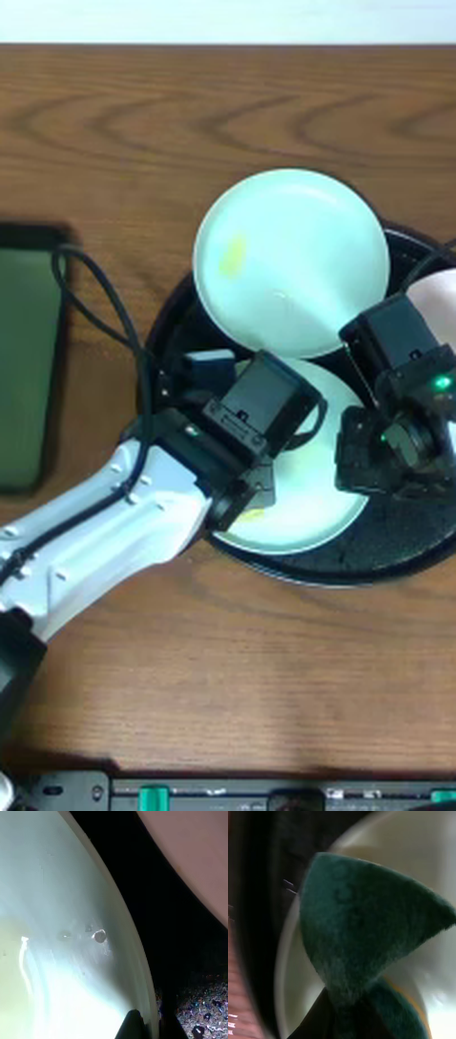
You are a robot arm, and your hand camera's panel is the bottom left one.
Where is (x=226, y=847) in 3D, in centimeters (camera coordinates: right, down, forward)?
(2.9, -2.0, 7.6)

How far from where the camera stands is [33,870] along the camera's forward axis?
9.4cm

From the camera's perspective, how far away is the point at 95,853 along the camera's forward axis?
0.288 ft

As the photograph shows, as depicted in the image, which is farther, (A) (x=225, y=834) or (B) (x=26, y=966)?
(B) (x=26, y=966)

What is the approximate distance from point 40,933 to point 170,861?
4.8 centimetres

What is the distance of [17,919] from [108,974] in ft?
0.112

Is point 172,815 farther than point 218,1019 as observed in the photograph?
No

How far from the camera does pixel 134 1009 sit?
0.099 meters

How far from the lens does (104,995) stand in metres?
0.102

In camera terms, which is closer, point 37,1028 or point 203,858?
point 203,858

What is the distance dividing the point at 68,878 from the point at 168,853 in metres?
0.030

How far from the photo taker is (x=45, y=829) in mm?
89

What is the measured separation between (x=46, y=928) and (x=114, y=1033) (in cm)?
4.1

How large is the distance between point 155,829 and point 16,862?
4.3 centimetres

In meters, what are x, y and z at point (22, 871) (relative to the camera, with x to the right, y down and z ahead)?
(-0.027, -0.016, 0.096)

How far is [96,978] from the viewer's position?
0.101 m

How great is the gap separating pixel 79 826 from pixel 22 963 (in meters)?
0.051

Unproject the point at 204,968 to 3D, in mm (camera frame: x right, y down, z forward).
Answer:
(28, 13, 92)

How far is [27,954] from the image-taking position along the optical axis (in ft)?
0.350

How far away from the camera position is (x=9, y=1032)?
4.71 inches

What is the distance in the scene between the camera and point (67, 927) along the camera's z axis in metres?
0.098
